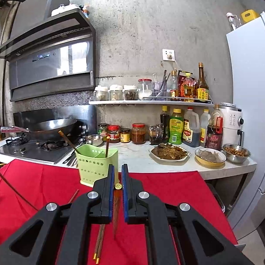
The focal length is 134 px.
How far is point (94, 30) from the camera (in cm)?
71.2
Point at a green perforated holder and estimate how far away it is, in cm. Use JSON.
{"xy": [94, 165], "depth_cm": 42.6}
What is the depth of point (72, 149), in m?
0.815
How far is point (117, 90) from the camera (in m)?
0.779
